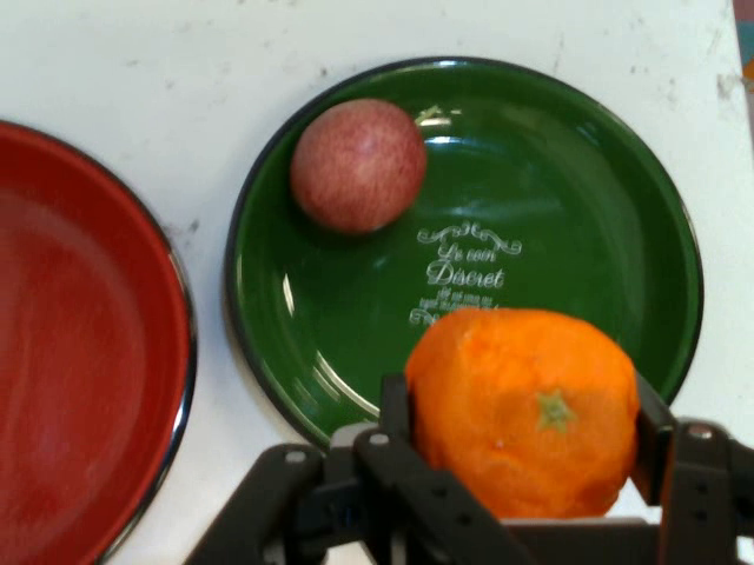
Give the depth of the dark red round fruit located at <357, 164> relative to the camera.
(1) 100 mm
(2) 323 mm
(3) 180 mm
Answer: 2
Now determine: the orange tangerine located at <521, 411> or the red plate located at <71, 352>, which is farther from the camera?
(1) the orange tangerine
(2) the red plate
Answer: 2
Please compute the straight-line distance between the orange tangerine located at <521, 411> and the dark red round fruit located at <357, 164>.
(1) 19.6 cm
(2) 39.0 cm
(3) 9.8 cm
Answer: 1
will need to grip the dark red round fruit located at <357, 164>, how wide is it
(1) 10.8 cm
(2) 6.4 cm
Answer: 2
